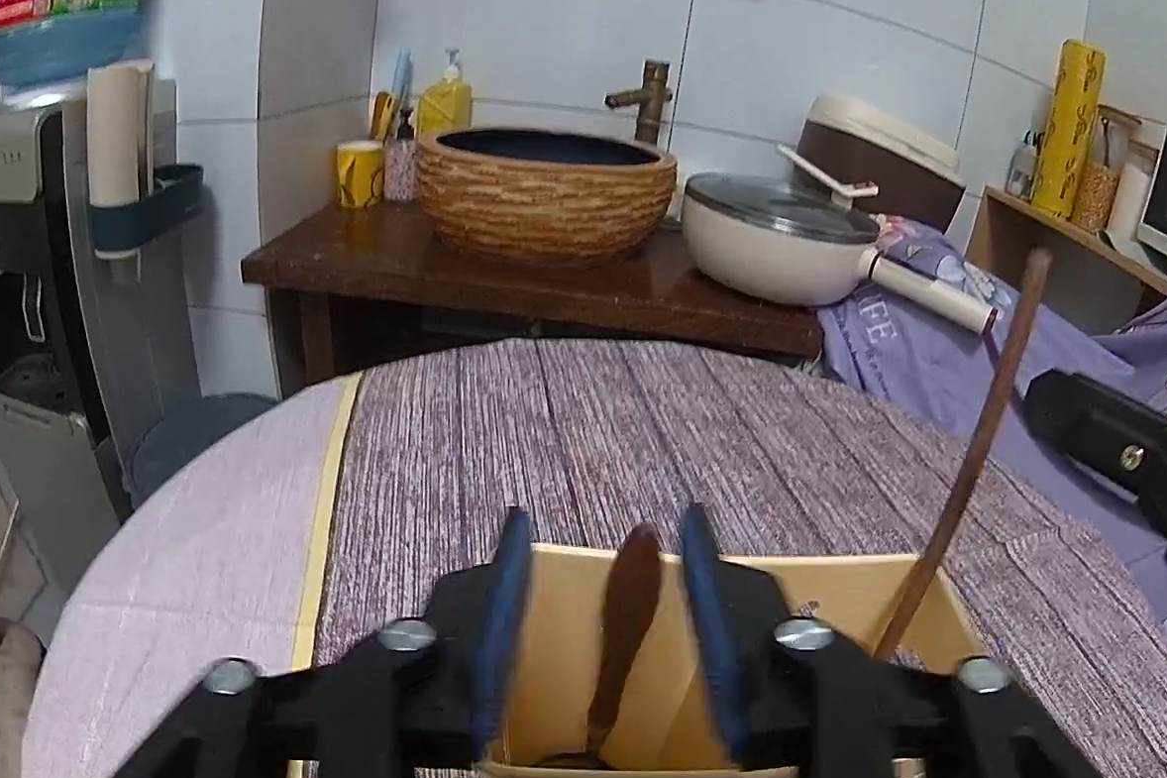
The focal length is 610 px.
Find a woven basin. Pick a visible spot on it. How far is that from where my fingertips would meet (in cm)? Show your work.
Where the fingertips would meet: at (607, 523), depth ~ 13.1 cm
Woven basin: at (529, 196), depth ~ 71.8 cm
Forward = object depth - fingertip depth = 71.8 - 13.1 = 58.7 cm
Right of the fingertips ~ -9.6 cm
Down from the fingertips ~ -23.9 cm
Straight-line distance = sqrt(forward**2 + right**2 + down**2) = sqrt(58.7**2 + (-9.6)**2 + (-23.9)**2) = 64.1 cm
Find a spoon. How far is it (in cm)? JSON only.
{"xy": [634, 572], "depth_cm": 16.4}
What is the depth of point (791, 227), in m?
0.71
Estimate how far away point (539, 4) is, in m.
0.97
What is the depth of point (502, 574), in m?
0.10
